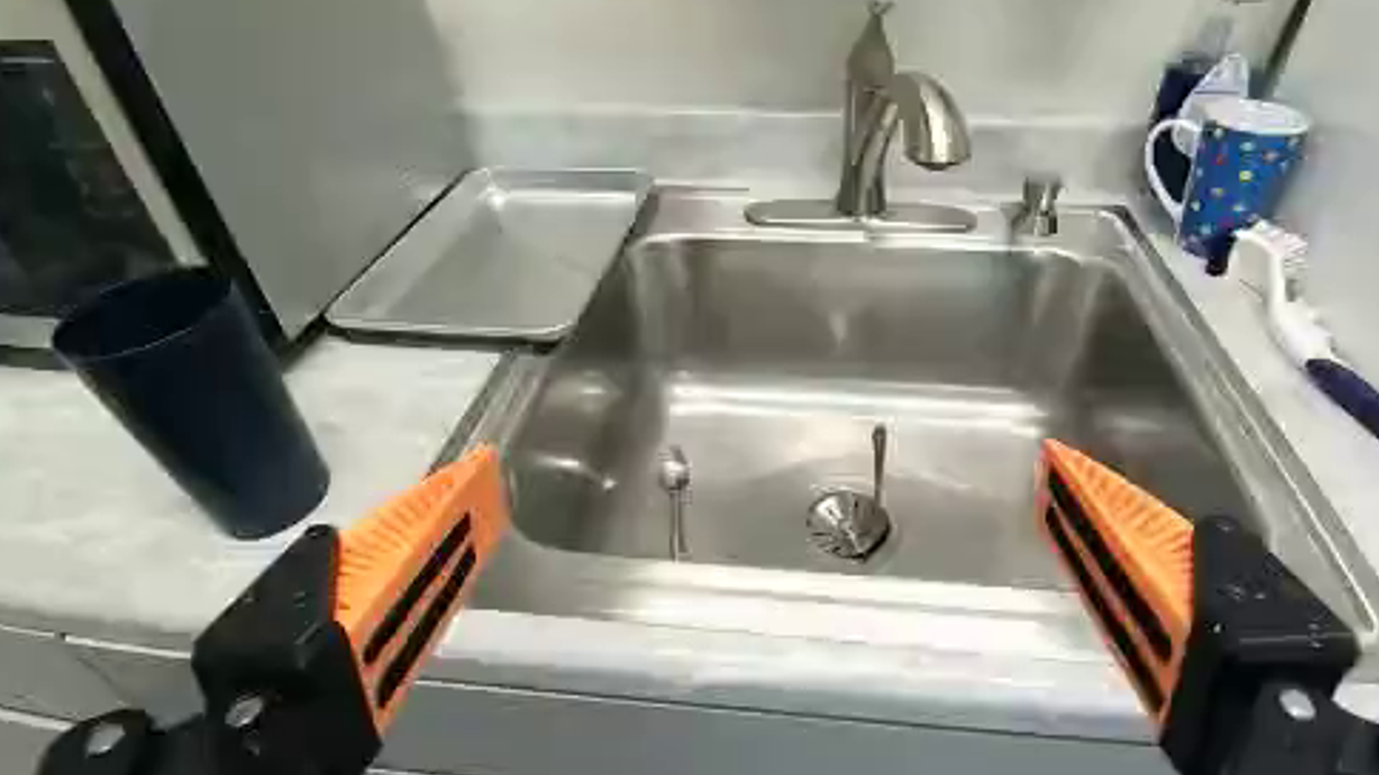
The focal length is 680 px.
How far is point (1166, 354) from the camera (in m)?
0.612
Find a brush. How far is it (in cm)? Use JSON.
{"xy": [1320, 351], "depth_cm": 57.8}
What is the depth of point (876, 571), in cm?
66.9
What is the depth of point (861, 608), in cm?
41.0
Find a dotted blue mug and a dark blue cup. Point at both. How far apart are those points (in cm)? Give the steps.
Dotted blue mug: at (1240, 172), depth: about 65.6 cm
Dark blue cup: at (203, 406), depth: about 38.6 cm
Gap in the image plane: about 80.6 cm
Depth gap = 65.6 - 38.6 = 27.0 cm
Total distance = sqrt(gap in the image plane^2 + depth gap^2) = sqrt(80.6^2 + 27.0^2) = 85.0 cm
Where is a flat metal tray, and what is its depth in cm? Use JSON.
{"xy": [491, 260], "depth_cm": 72.6}
